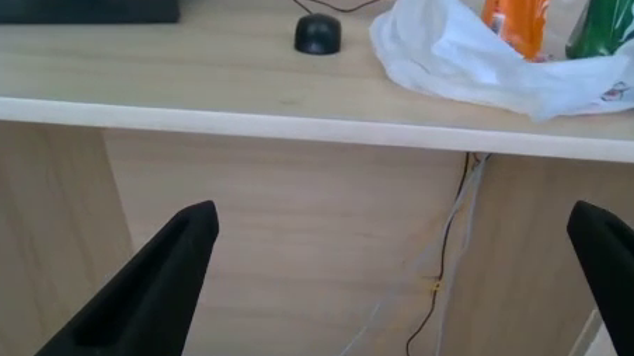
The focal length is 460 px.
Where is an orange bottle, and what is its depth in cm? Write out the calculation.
Position in the image: (514, 14)
Edge pixels: (485, 5), (544, 17)
Span in the image = sqrt((544 - 485)^2 + (17 - 5)^2) = 60 px
True span: about 5.9 cm
Distance from the camera = focal length * true span / span in the image = 460 * 5.9 / 60 = 45.2 cm
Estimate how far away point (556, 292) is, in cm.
58.9
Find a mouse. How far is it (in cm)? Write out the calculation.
Position in the image: (317, 31)
Edge pixels: (297, 31), (341, 37)
Span in the image = sqrt((341 - 297)^2 + (37 - 31)^2) = 44 px
True span: about 4.8 cm
Distance from the camera = focal length * true span / span in the image = 460 * 4.8 / 44 = 50.2 cm
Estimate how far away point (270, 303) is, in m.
1.150
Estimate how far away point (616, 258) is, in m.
0.110
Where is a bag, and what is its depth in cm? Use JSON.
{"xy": [442, 55], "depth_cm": 32.8}
